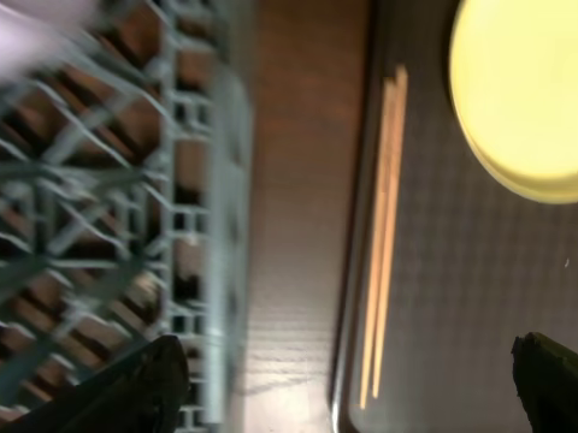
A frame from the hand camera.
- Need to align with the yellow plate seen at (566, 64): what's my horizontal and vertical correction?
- right 16.1cm and up 4.8cm
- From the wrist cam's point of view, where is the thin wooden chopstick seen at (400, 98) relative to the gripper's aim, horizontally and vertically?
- right 3.6cm and up 2.8cm
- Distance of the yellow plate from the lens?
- around 28.5cm
